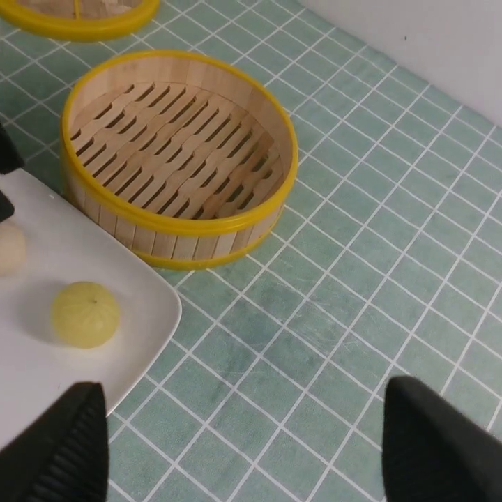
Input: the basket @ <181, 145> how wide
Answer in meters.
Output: 0.226 meters
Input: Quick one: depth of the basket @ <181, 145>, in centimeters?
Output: 63.5 centimeters
